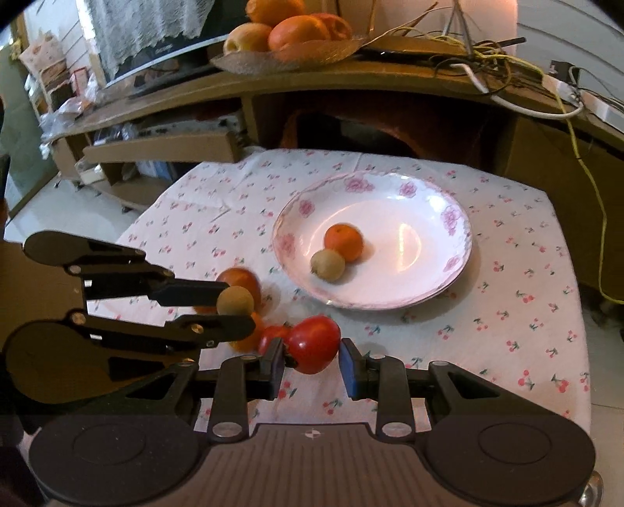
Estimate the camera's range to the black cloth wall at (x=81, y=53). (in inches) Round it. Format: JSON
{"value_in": null}
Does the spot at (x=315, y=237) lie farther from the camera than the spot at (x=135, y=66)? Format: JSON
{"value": false}
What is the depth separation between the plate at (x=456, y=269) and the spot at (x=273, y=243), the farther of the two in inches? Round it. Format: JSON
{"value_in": 2}
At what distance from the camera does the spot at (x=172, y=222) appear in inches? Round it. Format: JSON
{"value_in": 14}
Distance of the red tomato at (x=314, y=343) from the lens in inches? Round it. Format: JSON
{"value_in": 5}
